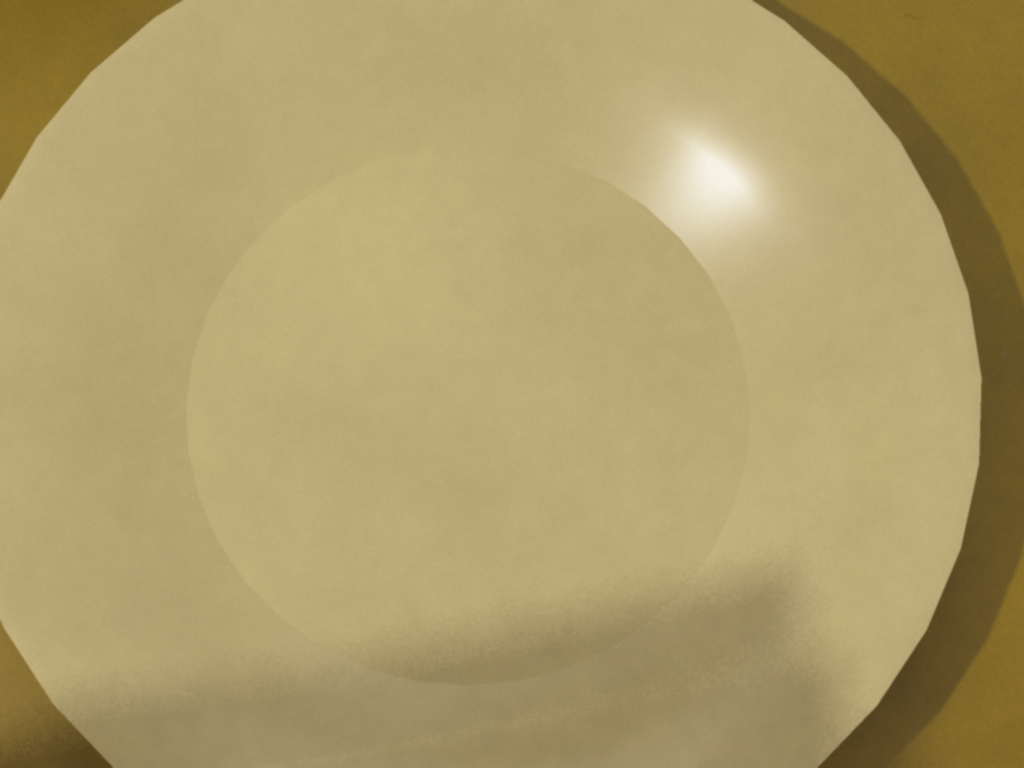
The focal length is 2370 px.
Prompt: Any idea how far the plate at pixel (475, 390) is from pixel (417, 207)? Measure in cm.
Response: 4.2 cm or so.

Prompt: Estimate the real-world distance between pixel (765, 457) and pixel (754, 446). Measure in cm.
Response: It comes to 0.3 cm.

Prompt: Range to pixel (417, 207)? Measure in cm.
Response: Roughly 49.2 cm from the viewpoint.

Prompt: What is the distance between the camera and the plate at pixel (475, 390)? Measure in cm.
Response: About 48.0 cm.

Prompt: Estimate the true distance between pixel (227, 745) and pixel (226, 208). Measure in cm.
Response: Approximately 11.3 cm.

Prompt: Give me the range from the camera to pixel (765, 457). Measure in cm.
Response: 47.4 cm or so.

